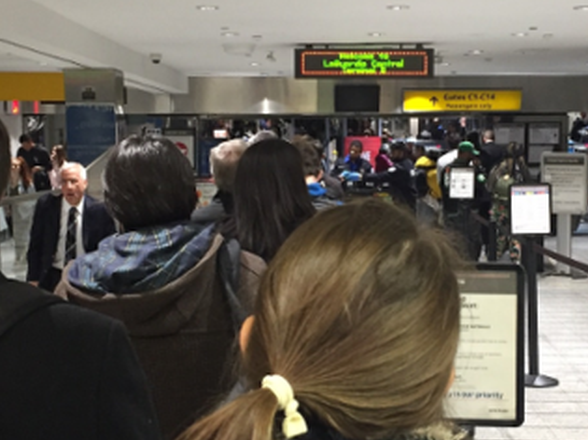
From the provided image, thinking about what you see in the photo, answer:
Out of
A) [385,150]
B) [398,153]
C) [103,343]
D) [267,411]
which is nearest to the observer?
[267,411]

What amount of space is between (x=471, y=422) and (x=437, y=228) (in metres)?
1.63

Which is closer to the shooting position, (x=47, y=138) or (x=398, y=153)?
(x=398, y=153)

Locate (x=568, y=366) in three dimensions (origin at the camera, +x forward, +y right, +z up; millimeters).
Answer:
(7055, 2100, -1121)

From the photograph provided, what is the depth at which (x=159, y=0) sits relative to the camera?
8841mm

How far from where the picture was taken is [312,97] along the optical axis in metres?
20.9

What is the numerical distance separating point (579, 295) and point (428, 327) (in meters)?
9.90

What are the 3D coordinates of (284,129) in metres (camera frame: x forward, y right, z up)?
(23.54, -0.23, 2.29)

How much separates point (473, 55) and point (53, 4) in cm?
833

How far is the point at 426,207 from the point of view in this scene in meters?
13.0

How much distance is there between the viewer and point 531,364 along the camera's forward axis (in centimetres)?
644

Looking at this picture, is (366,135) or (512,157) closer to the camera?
(512,157)

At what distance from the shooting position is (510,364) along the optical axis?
8.80 ft

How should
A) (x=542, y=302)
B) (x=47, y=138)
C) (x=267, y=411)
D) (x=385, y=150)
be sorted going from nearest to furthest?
(x=267, y=411)
(x=542, y=302)
(x=385, y=150)
(x=47, y=138)

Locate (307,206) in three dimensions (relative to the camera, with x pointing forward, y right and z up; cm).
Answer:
(310, 4, 5)

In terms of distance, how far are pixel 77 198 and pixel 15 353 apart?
439cm

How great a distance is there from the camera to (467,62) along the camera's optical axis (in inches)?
678

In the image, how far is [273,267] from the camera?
42.3 inches

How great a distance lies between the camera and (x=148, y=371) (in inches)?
105

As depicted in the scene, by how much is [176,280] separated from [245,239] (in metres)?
0.52

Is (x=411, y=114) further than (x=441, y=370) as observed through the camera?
Yes

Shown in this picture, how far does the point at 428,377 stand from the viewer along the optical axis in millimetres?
1010

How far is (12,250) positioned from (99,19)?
11.2 feet
